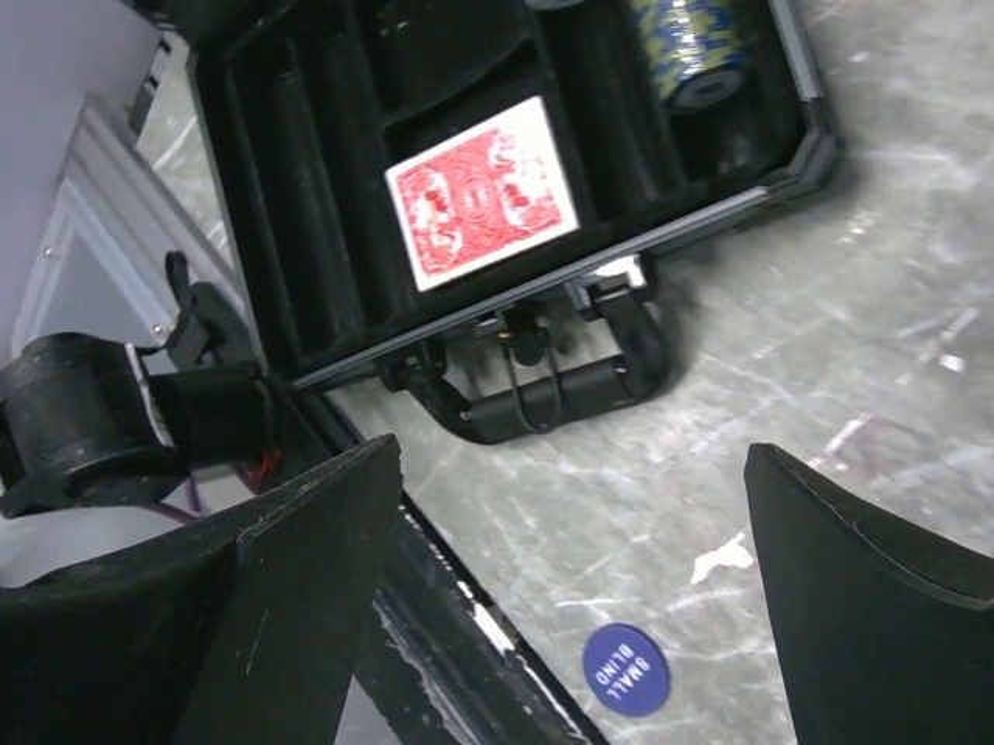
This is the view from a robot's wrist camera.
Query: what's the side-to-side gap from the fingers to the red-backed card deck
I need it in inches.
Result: left: 2.0
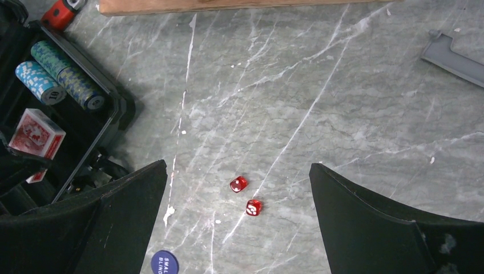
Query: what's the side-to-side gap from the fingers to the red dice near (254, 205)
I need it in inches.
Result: right: 0.7
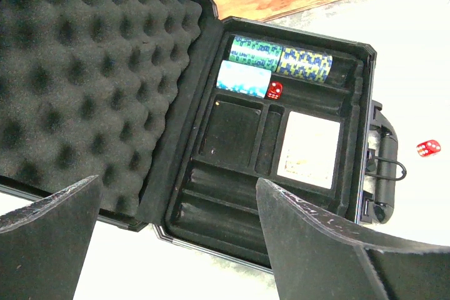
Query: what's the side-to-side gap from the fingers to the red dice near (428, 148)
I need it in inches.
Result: right: 12.4
